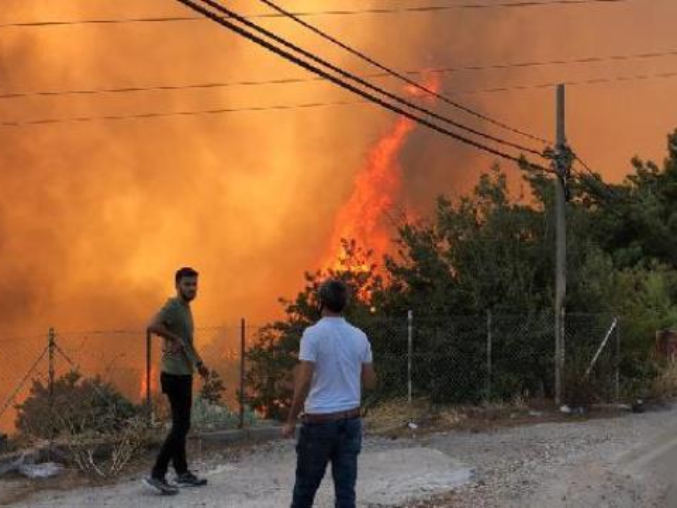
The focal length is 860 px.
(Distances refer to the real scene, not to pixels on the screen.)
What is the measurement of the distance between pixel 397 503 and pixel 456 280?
320 inches

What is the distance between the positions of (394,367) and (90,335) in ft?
17.9

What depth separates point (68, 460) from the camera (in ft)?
29.5

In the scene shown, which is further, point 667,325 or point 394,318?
point 667,325

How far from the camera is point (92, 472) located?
8.69 meters

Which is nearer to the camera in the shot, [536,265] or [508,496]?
[508,496]

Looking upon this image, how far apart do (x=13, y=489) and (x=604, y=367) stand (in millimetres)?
10460

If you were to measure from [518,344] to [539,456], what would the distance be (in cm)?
481

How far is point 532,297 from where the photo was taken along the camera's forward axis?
14889 mm

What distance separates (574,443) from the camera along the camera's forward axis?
1064cm

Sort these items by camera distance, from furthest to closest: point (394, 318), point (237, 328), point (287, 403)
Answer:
point (287, 403), point (394, 318), point (237, 328)

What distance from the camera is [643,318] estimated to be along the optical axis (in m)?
17.3

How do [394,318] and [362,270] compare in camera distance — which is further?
[362,270]

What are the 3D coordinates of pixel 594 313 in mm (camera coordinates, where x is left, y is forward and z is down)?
(-4591, 15497, 1060)

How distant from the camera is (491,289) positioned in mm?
14872

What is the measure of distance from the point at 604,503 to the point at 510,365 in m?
7.09

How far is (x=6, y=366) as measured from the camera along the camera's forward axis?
10.8 m

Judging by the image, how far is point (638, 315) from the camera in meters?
17.1

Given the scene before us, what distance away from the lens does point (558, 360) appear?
46.7ft

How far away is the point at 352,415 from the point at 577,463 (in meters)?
4.93

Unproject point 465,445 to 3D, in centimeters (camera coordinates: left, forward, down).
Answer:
(-155, 1057, 235)

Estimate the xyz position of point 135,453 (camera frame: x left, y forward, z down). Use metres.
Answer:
(2.20, 9.27, 2.17)

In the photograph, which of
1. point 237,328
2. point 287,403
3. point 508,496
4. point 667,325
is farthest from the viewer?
point 667,325
